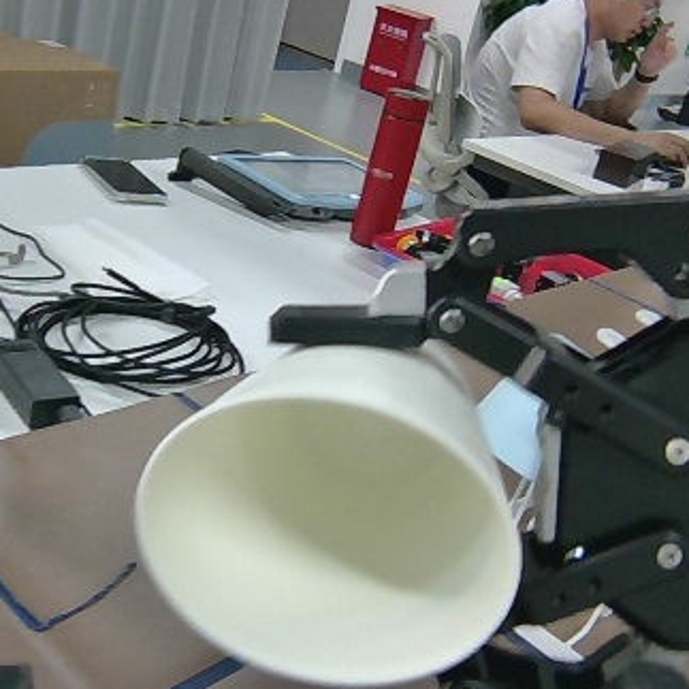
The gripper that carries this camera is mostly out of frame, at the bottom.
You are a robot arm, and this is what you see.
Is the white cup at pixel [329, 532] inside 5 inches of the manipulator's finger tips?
Yes.
